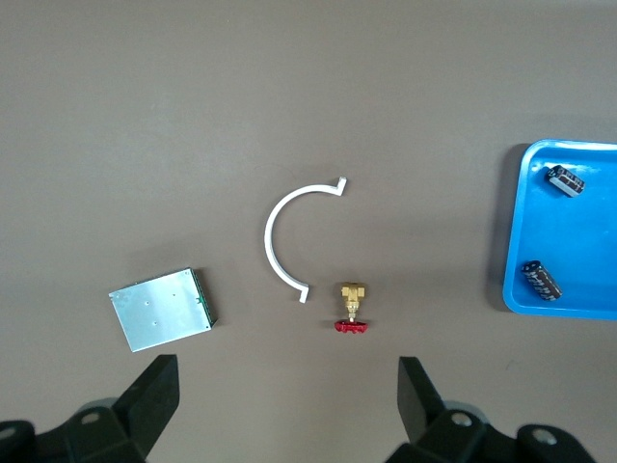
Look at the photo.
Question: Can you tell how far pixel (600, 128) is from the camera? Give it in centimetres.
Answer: 56.2 centimetres

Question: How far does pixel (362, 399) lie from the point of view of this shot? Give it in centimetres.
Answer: 61.9 centimetres

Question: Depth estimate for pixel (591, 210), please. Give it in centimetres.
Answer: 57.7 centimetres

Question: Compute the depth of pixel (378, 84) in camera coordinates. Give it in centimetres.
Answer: 55.3 centimetres

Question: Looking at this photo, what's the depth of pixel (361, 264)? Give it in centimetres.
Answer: 58.9 centimetres

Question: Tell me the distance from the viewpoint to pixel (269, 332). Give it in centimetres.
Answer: 60.3 centimetres

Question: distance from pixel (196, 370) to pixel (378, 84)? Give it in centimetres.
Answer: 53.5 centimetres

